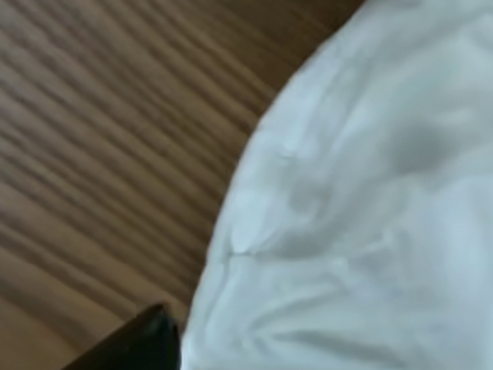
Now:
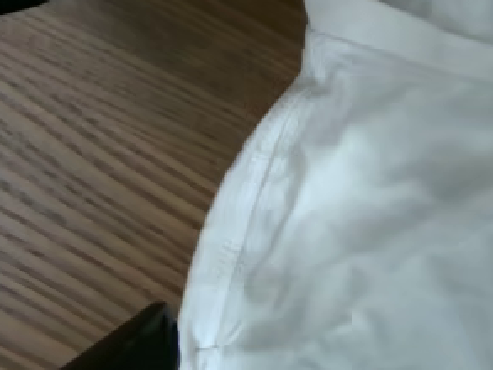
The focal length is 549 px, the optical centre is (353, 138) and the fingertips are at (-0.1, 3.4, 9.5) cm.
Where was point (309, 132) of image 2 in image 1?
[387, 44]
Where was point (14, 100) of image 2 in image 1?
out of view
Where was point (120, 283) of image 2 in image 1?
[157, 181]
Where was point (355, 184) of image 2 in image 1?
[414, 103]
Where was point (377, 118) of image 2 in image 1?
[450, 40]
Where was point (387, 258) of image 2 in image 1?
[429, 181]
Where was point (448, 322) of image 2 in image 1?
[471, 247]
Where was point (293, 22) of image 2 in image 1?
out of view
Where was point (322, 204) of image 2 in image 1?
[378, 120]
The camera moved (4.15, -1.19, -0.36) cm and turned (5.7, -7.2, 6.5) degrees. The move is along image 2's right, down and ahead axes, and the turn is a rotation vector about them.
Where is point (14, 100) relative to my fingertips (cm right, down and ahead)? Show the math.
In image 1: out of view, so can't triangulate
Estimated depth ≈ 16.5 cm
Right of the camera = (x − centre x) × depth ÷ focal length = (14 − 353) × 16.5 ÷ 549 = -10.2 cm
Down from the camera = (y − centre y) × depth ÷ focal length = (100 − 138) × 16.5 ÷ 549 = -1.1 cm
Offset = (right, down, depth) − fingertips = (-10.2, -1.1, 16.5) − (-0.1, 3.4, 9.5) = (-10.1, -4.5, 7.0) cm
If I closed now, would that point be between the fingertips? no
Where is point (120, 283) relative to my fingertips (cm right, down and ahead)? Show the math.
In image 1: (157, 181)
Lens distortion: small
Without the rotation = (157, 181) rotated by (-5.7, 7.2, -6.5) degrees = (238, 252)
Shift in x = 238 − 120 = 118 px
Pixels from centre = 238 − 353 = -115 px
Depth = (focal length × move right − pixels from centre × move ahead) ÷ shift = (549 × 4.15 − (-115) × (-0.36)) ÷ 118 = (2278.35 − 41.4) ÷ 118 = 2236.95 ÷ 118 = 19.0 cm
Right of the camera = (x − centre x) × depth ÷ focal length = (120 − 353) × 19.0 ÷ 549 = -8.1 cm
Down from the camera = (y − centre y) × depth ÷ focal length = (283 − 138) × 19.0 ÷ 549 = 5.0 cm
Offset = (right, down, depth) − fingertips = (-8.1, 5.0, 19.0) − (-0.1, 3.4, 9.5) = (-8.0, 1.6, 9.5) cm
If I closed now, would that point be between the fingertips? no
